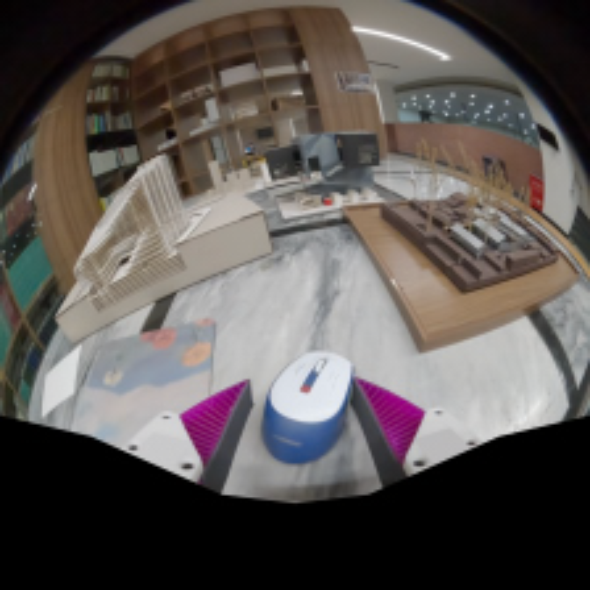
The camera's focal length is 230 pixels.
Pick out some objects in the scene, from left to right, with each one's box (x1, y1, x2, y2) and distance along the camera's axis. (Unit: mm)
1. white architectural model: [55, 155, 271, 342], 333 mm
2. floral mouse pad: [71, 319, 216, 445], 239 mm
3. blue and white computer mouse: [263, 350, 353, 464], 131 mm
4. black computer monitor: [266, 145, 300, 179], 586 mm
5. black computer monitor: [337, 132, 379, 169], 471 mm
6. wooden tray: [342, 205, 579, 350], 237 mm

